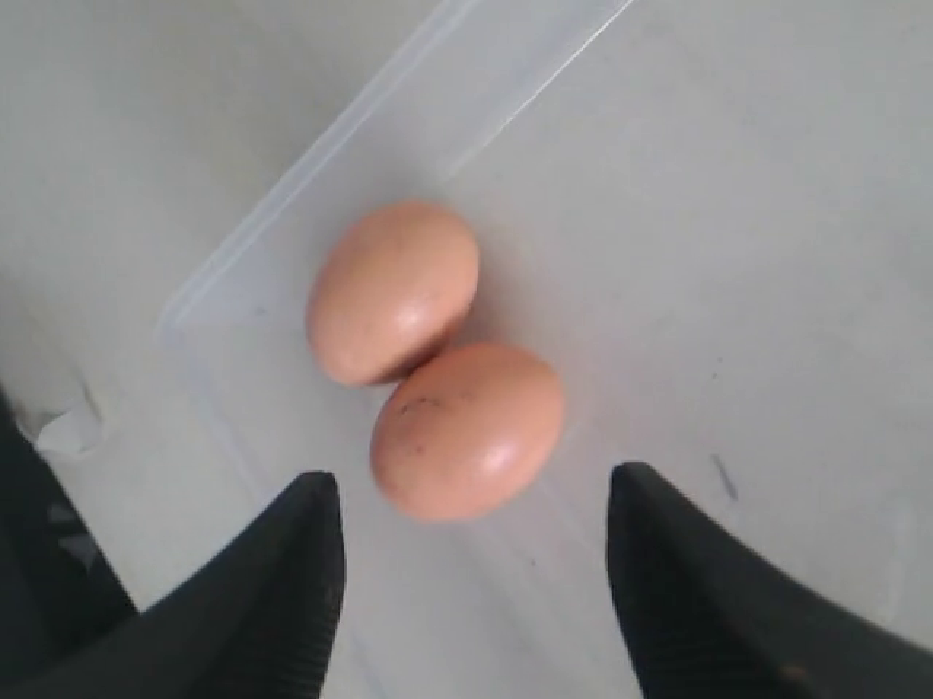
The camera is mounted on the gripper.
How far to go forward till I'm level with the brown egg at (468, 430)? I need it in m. To be level with the brown egg at (468, 430), the gripper must still advance 0.052 meters.
